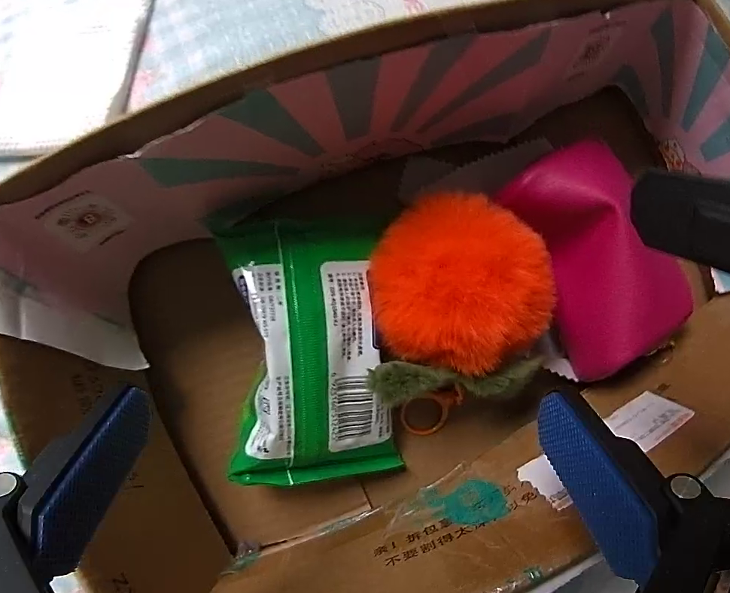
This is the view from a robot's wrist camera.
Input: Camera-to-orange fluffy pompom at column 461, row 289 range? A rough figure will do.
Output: 158 mm.
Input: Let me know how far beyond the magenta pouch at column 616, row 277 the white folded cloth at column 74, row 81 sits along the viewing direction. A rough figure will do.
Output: 42 mm.
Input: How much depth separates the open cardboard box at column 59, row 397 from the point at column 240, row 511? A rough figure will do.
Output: 66 mm.
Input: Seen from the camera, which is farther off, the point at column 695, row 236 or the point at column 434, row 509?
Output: The point at column 434, row 509.
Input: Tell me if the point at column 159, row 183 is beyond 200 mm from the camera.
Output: No.
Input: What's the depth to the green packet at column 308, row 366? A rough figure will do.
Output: 171 mm.
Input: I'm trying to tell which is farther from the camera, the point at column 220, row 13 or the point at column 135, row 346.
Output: The point at column 220, row 13.
